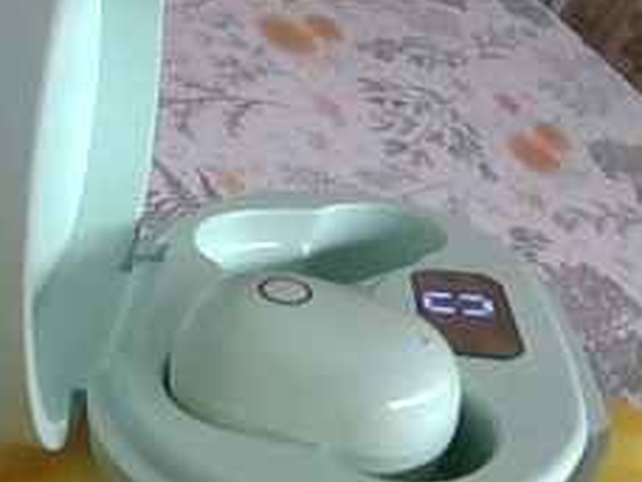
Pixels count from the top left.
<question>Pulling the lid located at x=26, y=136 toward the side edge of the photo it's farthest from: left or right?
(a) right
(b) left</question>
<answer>(a) right</answer>
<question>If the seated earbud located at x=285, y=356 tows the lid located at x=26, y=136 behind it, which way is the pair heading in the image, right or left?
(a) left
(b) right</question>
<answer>(b) right</answer>
